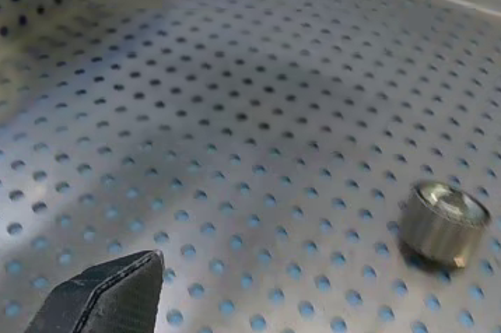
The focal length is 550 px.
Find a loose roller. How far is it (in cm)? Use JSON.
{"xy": [444, 223], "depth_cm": 24.2}
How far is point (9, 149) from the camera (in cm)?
28.2
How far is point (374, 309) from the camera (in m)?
0.232
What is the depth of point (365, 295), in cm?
23.6
